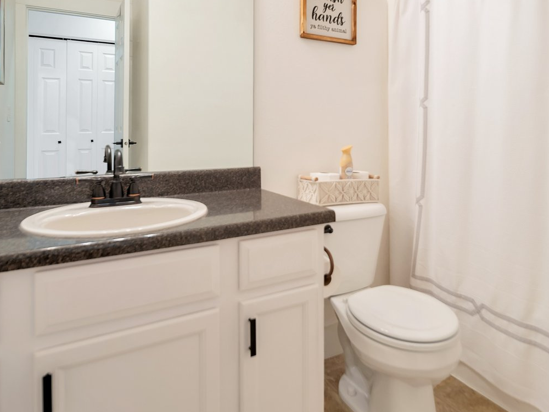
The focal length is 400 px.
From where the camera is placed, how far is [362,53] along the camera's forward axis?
1.86 metres

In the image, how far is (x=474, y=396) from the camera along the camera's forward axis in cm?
177

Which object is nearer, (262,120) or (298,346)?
(298,346)

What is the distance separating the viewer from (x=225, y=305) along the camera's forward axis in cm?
116

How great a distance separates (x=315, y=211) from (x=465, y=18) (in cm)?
112

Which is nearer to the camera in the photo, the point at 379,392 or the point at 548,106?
the point at 548,106

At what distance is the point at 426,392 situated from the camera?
4.92 ft

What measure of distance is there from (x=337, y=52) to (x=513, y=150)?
89cm

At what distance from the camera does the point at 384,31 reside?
1.91 meters

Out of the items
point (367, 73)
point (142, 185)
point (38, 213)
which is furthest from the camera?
point (367, 73)

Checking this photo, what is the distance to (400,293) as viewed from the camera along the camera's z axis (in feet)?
5.33

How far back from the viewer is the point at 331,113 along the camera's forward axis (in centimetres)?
184

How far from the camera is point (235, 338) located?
1.19 meters

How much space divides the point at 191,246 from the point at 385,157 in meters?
1.30

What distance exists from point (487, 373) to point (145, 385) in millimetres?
1356

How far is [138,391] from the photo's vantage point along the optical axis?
1.09 m

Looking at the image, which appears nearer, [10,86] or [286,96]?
[10,86]

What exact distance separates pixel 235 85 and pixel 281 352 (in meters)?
1.00

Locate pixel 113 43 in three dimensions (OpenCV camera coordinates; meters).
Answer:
(-0.57, -0.60, 1.41)

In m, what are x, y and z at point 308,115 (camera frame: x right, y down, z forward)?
(0.17, -0.43, 1.79)

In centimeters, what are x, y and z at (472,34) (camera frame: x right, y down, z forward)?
(85, -74, 152)

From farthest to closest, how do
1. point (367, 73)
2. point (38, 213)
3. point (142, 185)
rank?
point (367, 73), point (142, 185), point (38, 213)

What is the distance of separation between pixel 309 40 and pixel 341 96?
313 mm
